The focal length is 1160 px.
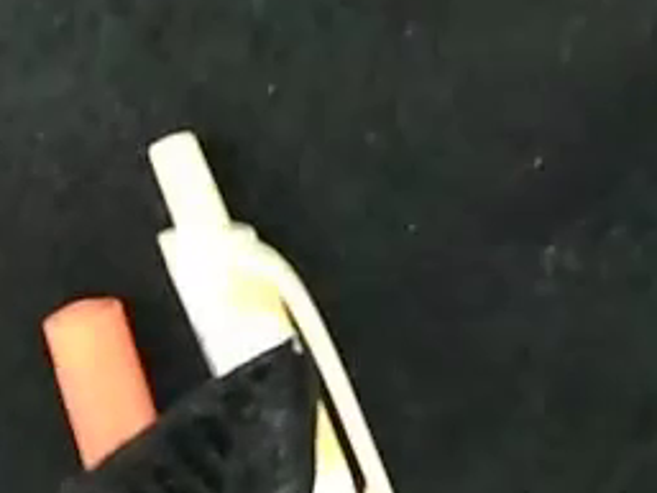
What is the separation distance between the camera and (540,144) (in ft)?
0.460

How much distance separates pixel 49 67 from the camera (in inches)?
5.54

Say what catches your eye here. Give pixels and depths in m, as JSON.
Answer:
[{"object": "cream pen", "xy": [216, 272], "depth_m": 0.140}]

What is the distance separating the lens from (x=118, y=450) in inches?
4.42

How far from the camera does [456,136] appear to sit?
5.53 inches

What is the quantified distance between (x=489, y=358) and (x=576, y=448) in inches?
0.66

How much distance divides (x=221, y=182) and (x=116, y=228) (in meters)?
0.014

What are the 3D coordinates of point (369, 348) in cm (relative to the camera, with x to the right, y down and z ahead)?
(0.5, 1.3, 14.7)

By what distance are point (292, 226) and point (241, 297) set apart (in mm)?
11

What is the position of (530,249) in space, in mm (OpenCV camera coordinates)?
(25, 0, 143)

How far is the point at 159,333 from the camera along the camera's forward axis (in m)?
0.148

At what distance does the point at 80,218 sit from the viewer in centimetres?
14.5

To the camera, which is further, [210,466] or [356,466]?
[356,466]

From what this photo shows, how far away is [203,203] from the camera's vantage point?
140mm

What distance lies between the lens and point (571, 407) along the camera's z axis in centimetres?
14.8

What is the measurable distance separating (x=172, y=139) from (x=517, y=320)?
4.8 cm
